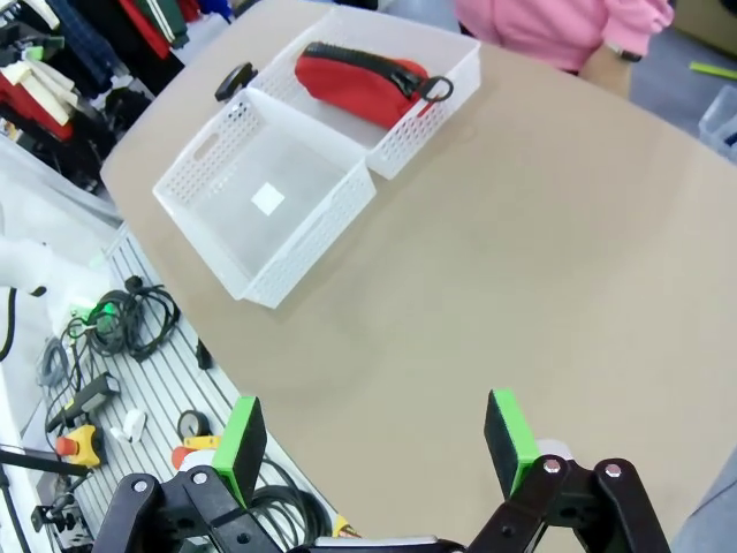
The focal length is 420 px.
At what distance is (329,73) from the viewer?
505 mm

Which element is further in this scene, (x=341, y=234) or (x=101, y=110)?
(x=101, y=110)

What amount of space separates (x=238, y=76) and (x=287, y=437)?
603 millimetres

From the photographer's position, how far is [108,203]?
210.9 centimetres

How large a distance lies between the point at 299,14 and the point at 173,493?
36.10 inches

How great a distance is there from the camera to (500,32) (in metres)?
0.582

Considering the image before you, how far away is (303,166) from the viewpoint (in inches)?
22.39

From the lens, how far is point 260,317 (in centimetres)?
50.7

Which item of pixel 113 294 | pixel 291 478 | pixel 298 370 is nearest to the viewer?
pixel 298 370

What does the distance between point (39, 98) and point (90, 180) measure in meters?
1.051

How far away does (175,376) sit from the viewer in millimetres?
701

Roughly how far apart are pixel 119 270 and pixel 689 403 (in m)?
1.072

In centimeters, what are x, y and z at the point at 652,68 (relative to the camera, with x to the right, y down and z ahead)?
(128.2, -97.5, 139.6)

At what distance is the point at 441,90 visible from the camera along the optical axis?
44.7 centimetres

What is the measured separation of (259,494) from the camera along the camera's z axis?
0.547 m

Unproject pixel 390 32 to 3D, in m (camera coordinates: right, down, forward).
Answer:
(0.033, -0.375, 0.547)

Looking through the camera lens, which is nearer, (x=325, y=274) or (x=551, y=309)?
(x=551, y=309)

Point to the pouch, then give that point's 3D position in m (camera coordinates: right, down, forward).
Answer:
[359, 81], at (-0.011, -0.256, 0.485)
